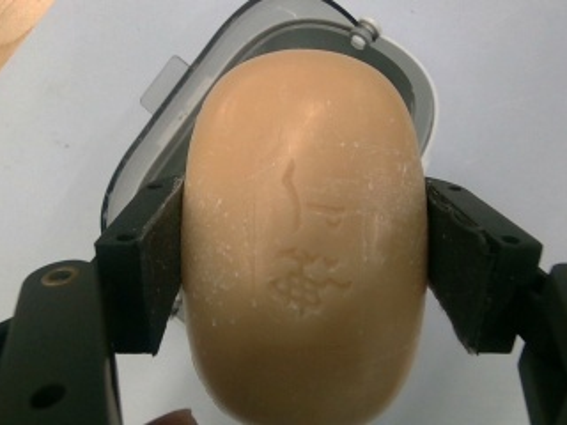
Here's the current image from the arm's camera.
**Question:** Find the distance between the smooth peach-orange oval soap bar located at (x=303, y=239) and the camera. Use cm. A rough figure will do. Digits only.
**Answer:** 8

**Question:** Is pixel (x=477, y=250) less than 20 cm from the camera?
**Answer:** Yep.

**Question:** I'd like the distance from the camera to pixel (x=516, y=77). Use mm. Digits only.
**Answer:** 184

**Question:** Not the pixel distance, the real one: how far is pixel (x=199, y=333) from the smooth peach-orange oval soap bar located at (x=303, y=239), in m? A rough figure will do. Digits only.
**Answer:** 0.03

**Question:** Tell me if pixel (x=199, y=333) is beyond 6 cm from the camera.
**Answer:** Yep.

